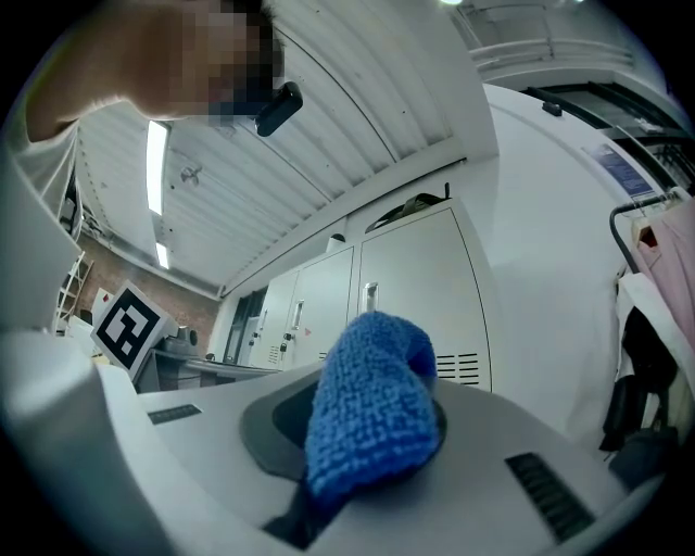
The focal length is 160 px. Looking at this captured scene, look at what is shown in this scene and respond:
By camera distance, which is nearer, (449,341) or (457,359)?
(457,359)

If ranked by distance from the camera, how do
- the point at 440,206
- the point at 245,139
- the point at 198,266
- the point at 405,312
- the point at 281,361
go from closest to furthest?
the point at 405,312 → the point at 440,206 → the point at 281,361 → the point at 245,139 → the point at 198,266

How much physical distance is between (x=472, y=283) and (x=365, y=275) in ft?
0.818

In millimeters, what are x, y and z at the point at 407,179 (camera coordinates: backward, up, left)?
(-1133, 765, -459)

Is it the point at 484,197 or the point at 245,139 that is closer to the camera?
the point at 484,197

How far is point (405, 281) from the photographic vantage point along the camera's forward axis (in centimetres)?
34.2

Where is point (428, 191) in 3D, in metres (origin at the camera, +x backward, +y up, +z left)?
(-1.019, 0.608, -0.562)

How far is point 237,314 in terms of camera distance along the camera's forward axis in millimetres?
3930

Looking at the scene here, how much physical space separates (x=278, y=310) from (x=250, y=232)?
201.2 cm

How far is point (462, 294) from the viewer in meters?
0.255

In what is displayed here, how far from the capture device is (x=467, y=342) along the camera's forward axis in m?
0.219

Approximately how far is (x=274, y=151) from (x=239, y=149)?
1.126 ft

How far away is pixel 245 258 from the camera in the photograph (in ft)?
9.091

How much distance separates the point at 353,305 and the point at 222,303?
5577 millimetres

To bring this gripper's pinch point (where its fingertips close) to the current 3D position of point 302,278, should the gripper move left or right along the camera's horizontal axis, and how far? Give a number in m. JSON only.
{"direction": "left", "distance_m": 0.176}

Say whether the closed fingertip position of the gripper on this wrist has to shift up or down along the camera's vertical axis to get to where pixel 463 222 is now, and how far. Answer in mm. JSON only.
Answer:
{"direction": "up", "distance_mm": 172}

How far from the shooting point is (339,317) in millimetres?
420

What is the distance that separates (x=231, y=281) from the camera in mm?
3769

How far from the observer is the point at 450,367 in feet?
0.721

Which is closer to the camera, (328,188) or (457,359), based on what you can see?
(457,359)

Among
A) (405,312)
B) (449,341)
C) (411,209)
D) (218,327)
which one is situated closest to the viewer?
(449,341)

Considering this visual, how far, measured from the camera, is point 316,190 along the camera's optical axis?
4.963 feet

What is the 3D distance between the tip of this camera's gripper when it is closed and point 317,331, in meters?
0.369

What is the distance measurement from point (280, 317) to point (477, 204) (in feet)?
3.812

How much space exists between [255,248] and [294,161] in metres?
1.692

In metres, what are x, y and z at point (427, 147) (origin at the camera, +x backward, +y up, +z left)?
(-1.024, 1.033, -0.620)

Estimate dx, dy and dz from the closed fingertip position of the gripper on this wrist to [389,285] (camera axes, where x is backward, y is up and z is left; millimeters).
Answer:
(-259, 36, -99)
